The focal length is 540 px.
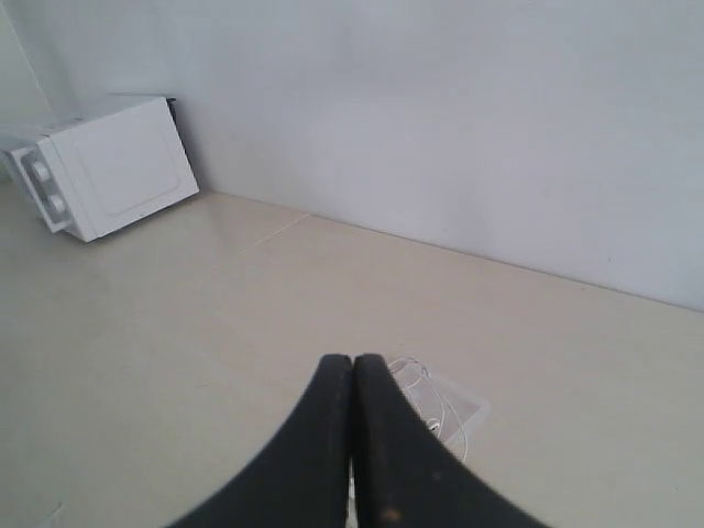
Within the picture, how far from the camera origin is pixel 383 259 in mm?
930

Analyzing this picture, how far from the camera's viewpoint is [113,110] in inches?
49.12

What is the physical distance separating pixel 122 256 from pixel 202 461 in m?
0.66

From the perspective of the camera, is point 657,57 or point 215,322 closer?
point 657,57

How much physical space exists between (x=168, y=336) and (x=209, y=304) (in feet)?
0.29

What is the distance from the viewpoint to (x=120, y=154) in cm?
123.6

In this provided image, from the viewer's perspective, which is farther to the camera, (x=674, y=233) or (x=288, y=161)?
(x=288, y=161)

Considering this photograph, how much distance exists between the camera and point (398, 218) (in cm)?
97.6

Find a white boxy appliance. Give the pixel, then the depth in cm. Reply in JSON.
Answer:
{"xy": [105, 165], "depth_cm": 121.9}

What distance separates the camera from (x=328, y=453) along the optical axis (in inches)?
3.09

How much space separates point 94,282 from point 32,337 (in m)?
0.17

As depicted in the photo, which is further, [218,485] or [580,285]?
[580,285]

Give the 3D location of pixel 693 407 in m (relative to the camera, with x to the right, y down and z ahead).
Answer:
(0.344, 0.164, 0.549)

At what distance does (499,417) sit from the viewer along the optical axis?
0.58 m

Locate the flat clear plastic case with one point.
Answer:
(464, 405)

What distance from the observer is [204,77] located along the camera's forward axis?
119.4 centimetres

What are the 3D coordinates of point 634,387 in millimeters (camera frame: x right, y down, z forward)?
(303, 154, 586)

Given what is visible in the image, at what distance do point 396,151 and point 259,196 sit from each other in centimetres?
48.8

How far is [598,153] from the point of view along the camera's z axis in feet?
2.17
